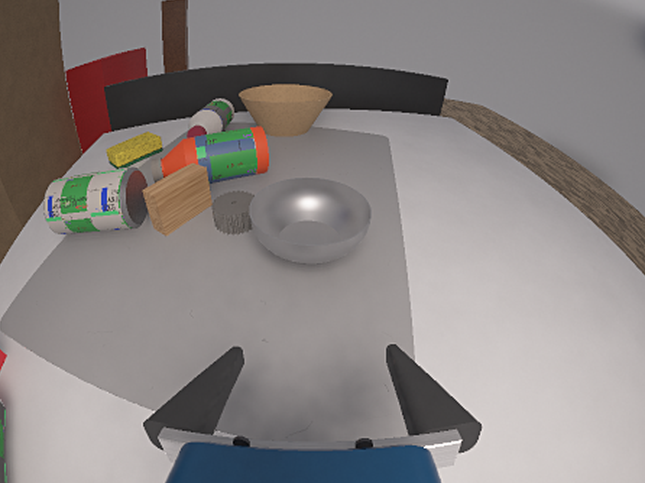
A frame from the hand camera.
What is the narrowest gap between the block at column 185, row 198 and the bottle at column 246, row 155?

about 9 millimeters

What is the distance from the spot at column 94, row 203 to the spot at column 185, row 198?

about 100 millimeters

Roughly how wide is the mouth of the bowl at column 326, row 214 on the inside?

about 105 millimeters

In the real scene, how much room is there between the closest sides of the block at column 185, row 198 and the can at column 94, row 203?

about 15 millimeters

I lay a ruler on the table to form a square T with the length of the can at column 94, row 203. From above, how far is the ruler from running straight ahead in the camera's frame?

about 7 deg

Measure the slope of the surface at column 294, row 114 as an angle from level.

about 62 deg

